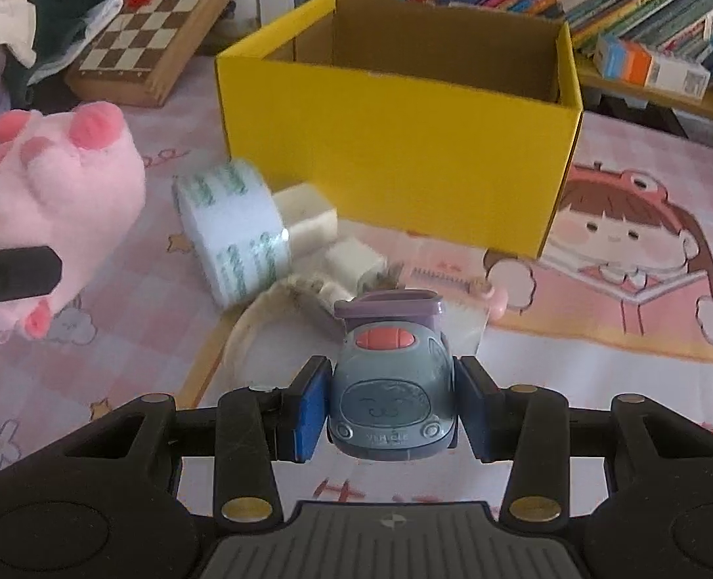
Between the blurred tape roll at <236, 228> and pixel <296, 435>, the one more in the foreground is pixel <296, 435>.
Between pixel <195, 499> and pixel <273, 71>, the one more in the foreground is pixel <195, 499>.
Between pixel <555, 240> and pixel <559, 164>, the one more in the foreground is pixel <559, 164>.
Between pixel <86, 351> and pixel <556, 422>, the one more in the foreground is pixel <556, 422>.
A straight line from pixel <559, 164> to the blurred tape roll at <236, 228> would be nineteen centimetres long.
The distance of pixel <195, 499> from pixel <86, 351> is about thirteen centimetres.
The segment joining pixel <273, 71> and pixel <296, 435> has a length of twenty-six centimetres.
